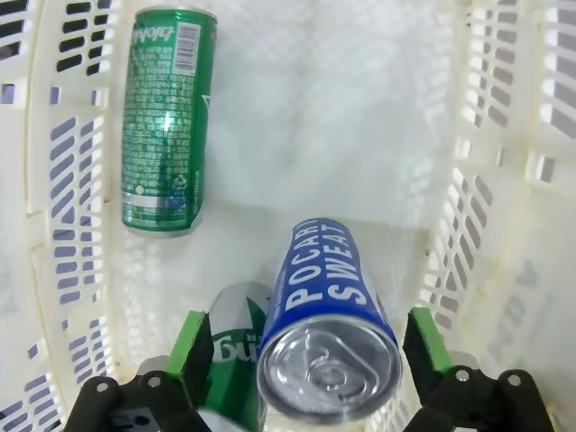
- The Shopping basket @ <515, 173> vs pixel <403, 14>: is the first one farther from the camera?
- No
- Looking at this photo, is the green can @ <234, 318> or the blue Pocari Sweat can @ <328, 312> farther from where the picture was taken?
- The green can
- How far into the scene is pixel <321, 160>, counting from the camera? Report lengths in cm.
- 22.2 centimetres
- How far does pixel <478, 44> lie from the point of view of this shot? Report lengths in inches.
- 6.9 inches
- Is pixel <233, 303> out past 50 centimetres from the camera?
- No
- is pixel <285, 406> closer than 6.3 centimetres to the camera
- No
